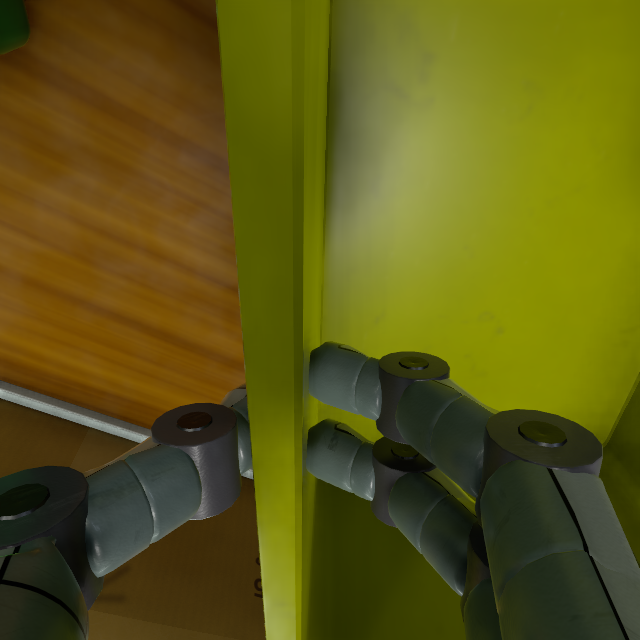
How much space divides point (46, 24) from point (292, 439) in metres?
0.329

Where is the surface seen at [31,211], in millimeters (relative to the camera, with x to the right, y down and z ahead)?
(-220, -83, 349)

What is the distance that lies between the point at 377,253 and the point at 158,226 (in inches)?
8.27

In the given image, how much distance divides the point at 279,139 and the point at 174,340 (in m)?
0.383

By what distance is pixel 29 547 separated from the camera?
0.067 m

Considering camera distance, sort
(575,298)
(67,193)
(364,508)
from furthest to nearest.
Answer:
(67,193) > (364,508) > (575,298)

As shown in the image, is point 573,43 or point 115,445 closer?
point 573,43

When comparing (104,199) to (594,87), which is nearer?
(594,87)

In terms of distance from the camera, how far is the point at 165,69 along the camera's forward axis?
302 mm

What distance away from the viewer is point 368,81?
185 mm

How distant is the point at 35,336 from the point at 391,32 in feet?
1.271

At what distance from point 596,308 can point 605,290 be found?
0.011 m

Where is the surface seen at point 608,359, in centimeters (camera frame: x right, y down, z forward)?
(16.9, 2.3, 26.8)

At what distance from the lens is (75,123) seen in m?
0.317

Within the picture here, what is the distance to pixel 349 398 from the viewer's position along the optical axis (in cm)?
10.8

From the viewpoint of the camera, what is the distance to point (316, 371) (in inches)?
4.42

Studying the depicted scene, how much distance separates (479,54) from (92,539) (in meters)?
0.204

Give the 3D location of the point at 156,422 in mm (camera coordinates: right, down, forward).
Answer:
(-36, 22, 100)

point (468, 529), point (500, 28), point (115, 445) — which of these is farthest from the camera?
point (115, 445)

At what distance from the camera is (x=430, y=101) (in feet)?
0.623

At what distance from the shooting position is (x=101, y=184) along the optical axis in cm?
34.1

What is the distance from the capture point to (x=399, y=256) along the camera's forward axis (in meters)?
0.226

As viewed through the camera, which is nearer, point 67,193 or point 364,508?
point 364,508
